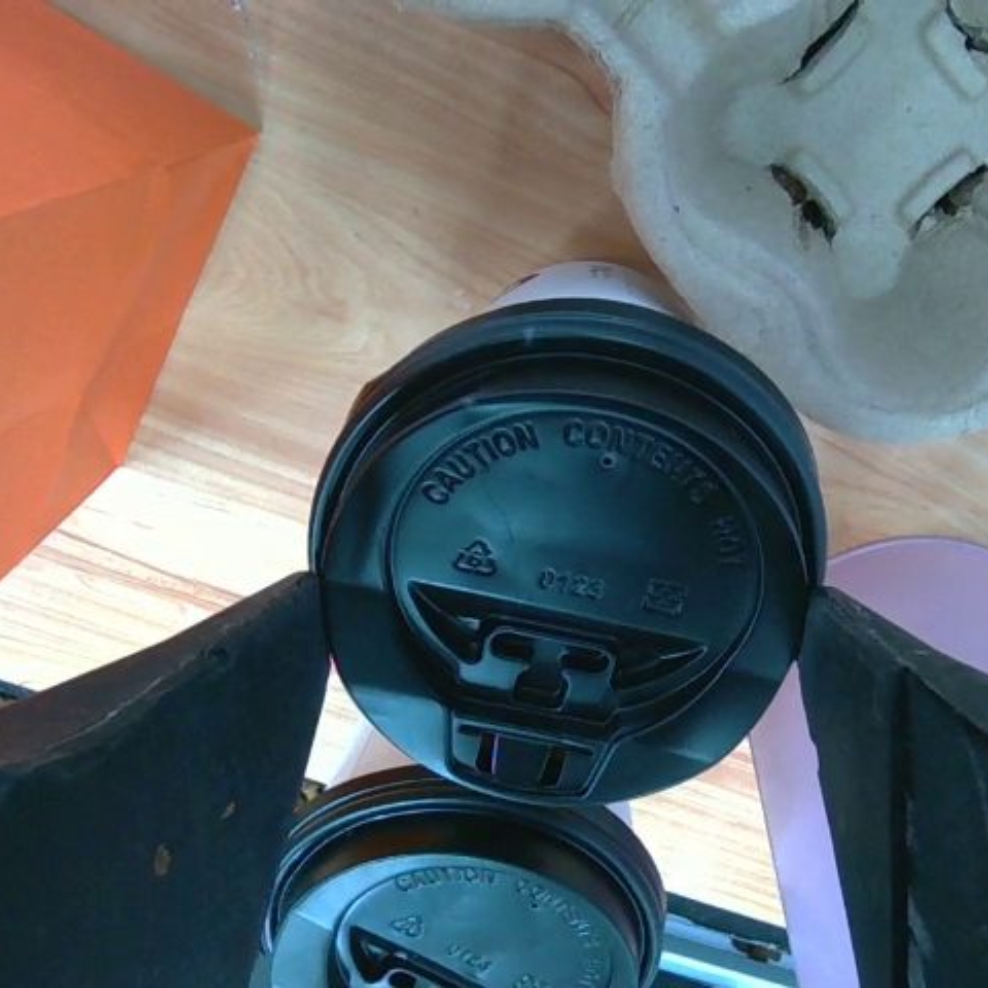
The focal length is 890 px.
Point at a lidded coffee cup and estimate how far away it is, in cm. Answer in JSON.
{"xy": [567, 544], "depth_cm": 13.4}
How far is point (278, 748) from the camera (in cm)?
12.6
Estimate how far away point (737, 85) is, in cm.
17.5
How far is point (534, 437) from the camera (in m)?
0.13
